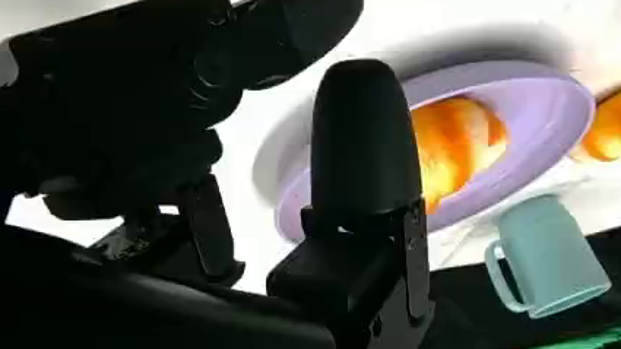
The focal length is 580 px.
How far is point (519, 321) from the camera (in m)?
0.999
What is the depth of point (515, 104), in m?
0.337
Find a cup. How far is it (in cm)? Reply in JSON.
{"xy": [557, 270], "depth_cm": 49.5}
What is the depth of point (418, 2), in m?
0.237
